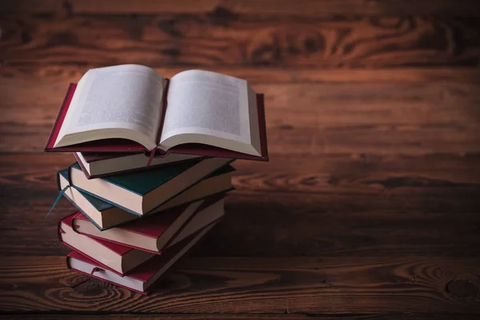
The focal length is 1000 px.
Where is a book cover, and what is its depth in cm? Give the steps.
Pixel: (138, 147)
Edges: (50, 134), (266, 144)
Apparent size = sqrt((266 - 50)**2 + (144 - 134)**2) = 216 px
True size ~ 27.7 cm
Depth = focal length * true size / apparent size = 1000 * 27.7 / 216 = 128.2 cm
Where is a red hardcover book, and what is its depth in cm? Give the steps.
Pixel: (166, 118)
Edges: (58, 116), (264, 119)
Apparent size = sqrt((264 - 58)**2 + (119 - 116)**2) = 206 px
True size ~ 26.9 cm
Depth = focal length * true size / apparent size = 1000 * 26.9 / 206 = 130.6 cm
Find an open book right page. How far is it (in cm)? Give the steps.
Pixel: (211, 113)
Edges: (167, 100), (258, 126)
Apparent size = sqrt((258 - 167)**2 + (126 - 100)**2) = 95 px
True size ~ 12.5 cm
Depth = focal length * true size / apparent size = 1000 * 12.5 / 95 = 131.6 cm
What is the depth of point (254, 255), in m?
1.444
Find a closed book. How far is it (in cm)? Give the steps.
Pixel: (145, 183)
Edges: (58, 178), (231, 161)
Apparent size = sqrt((231 - 58)**2 + (178 - 161)**2) = 174 px
True size ~ 22.6 cm
Depth = focal length * true size / apparent size = 1000 * 22.6 / 174 = 129.9 cm
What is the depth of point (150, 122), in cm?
129.4
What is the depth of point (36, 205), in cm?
154.1
